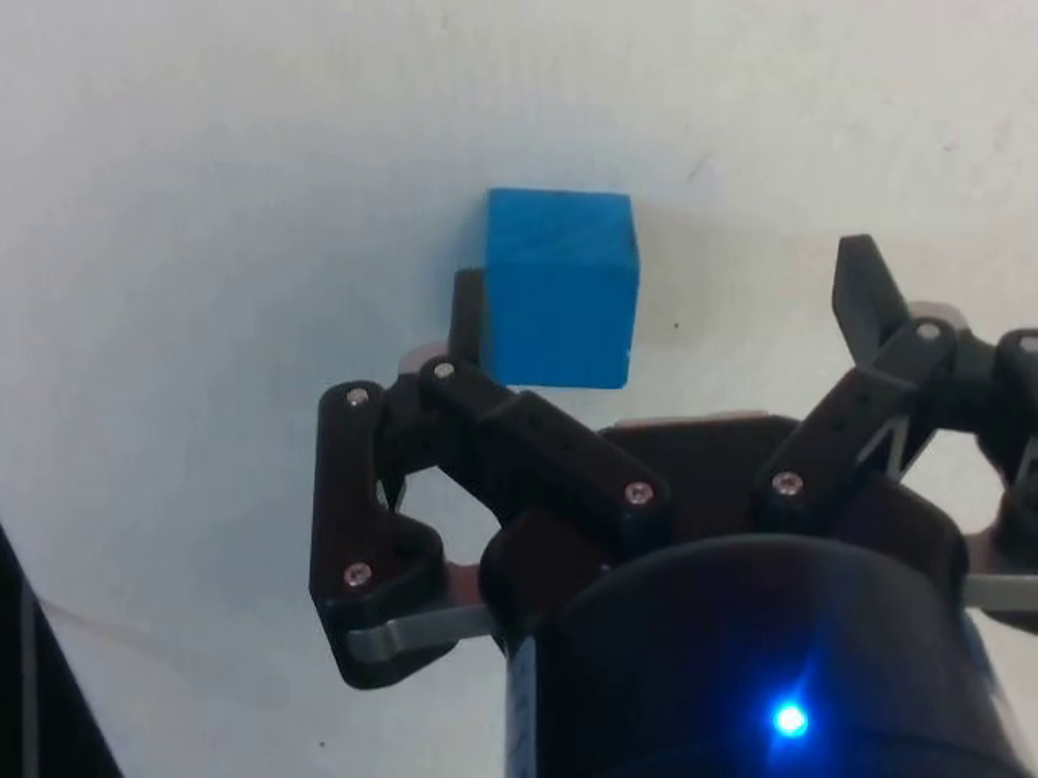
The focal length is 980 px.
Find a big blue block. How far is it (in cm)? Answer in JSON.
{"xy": [560, 287], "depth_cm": 31.2}
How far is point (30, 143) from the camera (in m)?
0.339
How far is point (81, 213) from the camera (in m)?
0.355
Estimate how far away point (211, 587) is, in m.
0.474
